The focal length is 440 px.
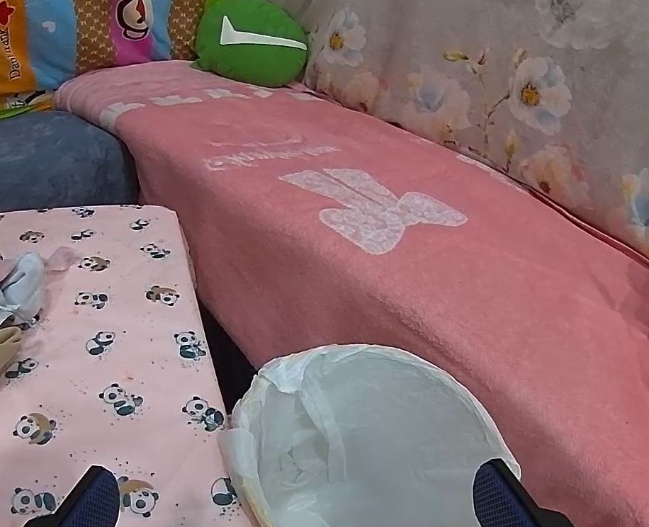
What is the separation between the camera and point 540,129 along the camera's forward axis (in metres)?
0.895

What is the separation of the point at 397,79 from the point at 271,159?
1.957 ft

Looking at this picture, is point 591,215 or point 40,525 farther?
point 591,215

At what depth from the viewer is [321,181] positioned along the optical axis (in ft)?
2.197

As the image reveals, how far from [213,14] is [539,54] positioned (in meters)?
0.921

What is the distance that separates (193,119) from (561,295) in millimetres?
722

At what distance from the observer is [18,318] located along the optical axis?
334 mm

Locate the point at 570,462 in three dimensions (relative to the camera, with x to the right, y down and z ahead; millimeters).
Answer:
(248, 181, 351)

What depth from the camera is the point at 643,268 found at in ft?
2.572

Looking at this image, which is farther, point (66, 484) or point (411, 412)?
point (411, 412)

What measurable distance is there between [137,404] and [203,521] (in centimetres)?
11.4

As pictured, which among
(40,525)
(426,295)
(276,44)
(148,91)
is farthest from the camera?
(276,44)

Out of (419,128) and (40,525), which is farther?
(419,128)

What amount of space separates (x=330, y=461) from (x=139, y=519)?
0.290 m

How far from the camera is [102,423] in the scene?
289 millimetres

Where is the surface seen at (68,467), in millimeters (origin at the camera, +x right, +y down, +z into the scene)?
(-183, 138, 248)

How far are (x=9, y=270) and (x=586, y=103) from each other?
3.399ft

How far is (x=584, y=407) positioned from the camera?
1.291 feet

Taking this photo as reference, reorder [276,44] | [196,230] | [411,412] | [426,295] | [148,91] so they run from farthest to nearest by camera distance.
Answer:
[276,44]
[148,91]
[196,230]
[426,295]
[411,412]

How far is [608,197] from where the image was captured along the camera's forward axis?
827 mm

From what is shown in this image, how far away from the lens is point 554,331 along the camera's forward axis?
1.612 feet

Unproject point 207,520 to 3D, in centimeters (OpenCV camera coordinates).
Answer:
(-7.8, 16.9, 24.8)

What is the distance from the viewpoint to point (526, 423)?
382 millimetres
